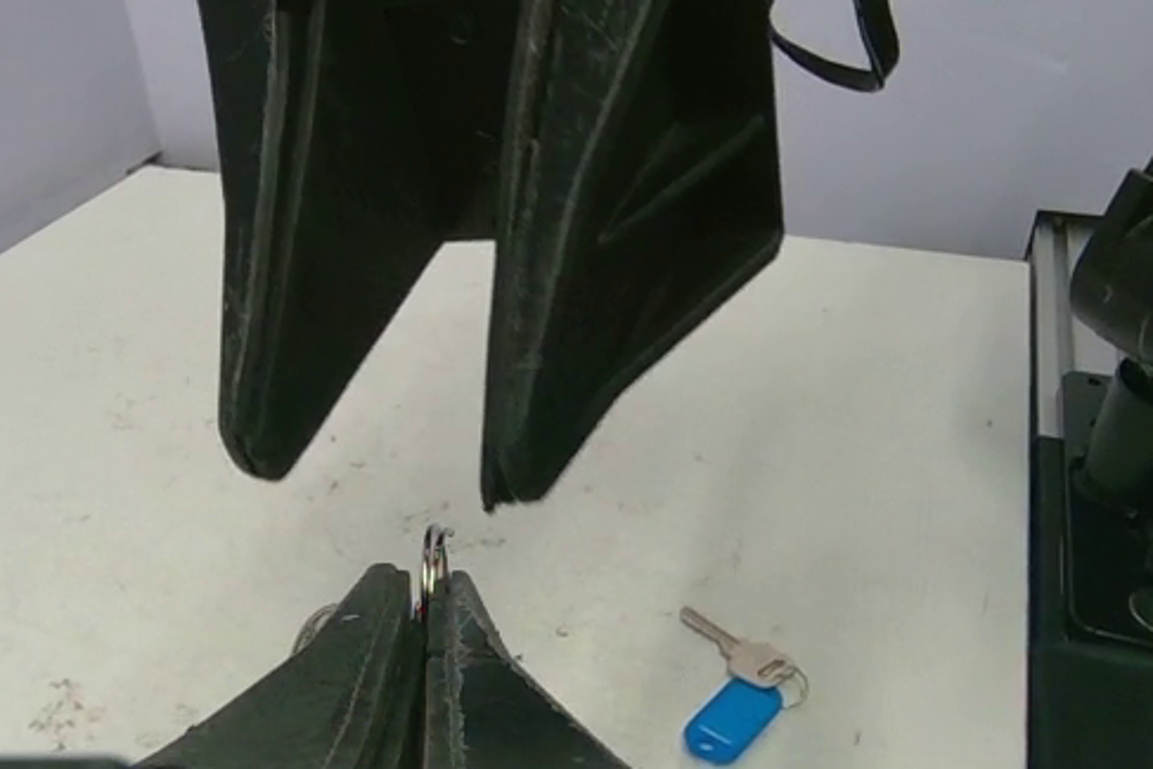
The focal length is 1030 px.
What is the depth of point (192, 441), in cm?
55.6
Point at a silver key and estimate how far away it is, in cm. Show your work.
Location: (754, 661)
Edge pixels: (689, 628), (807, 689)
Size in pixels = sqrt((807 - 689)**2 + (689 - 628)**2) = 133 px
True size ~ 5.1 cm
Depth = focal length * true size / size in pixels = 1030 * 5.1 / 133 = 39.5 cm
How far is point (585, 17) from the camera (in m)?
0.140
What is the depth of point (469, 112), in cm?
19.5
